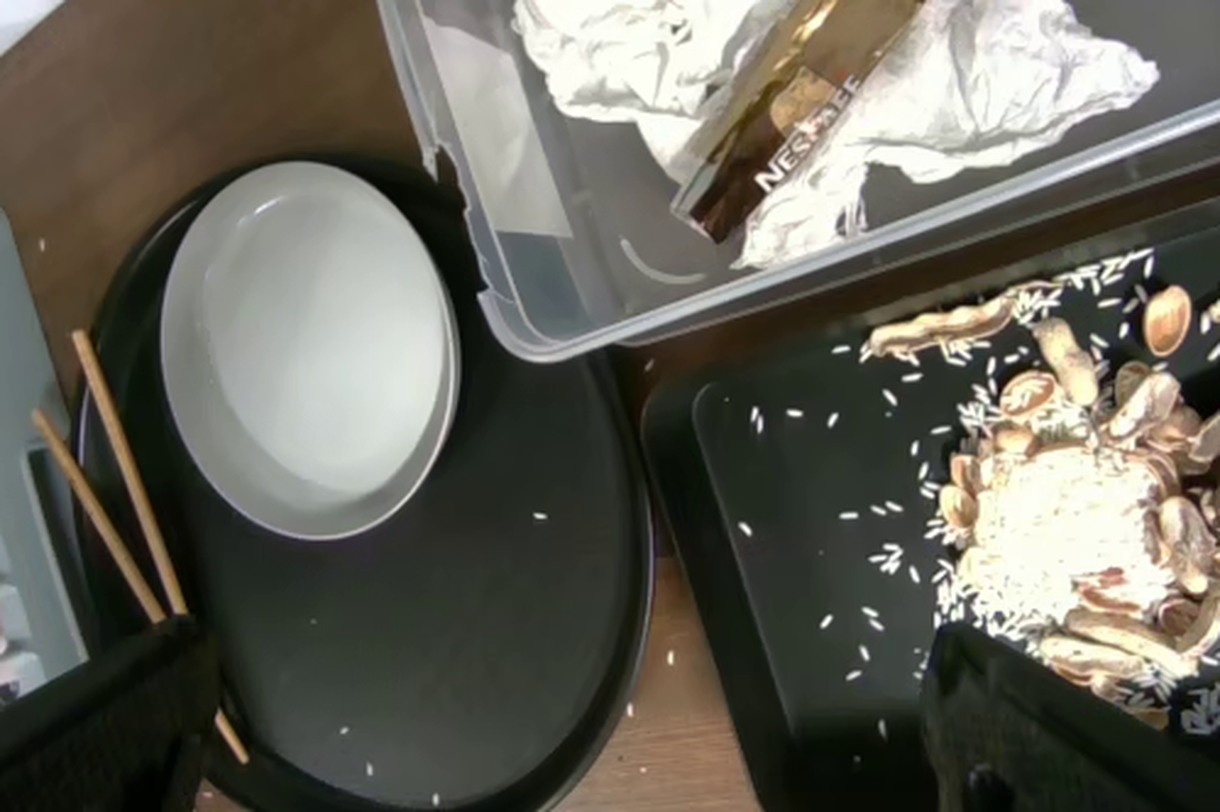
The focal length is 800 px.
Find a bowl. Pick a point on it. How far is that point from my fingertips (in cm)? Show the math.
Where the fingertips would meet: at (563, 662), depth ≈ 9.5 cm
Bowl: at (309, 333), depth ≈ 41.2 cm
Forward = object depth − fingertip depth = 41.2 − 9.5 = 31.7 cm
Right of the fingertips ≈ -13.3 cm
Down from the fingertips ≈ -5.4 cm
Total distance = √(forward² + right² + down²) = √(31.7² + (-13.3)² + (-5.4)²) = 34.8 cm
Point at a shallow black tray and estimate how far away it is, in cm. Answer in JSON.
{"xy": [771, 480], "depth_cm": 32.3}
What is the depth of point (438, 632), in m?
0.396
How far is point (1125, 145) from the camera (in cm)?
18.5
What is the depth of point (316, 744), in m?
0.437
